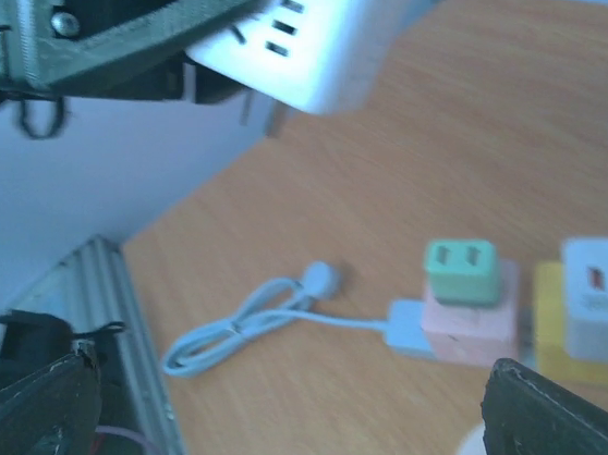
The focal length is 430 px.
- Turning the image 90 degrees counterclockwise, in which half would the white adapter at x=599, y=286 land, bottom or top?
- Top.
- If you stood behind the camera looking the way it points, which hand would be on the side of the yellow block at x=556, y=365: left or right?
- Right.
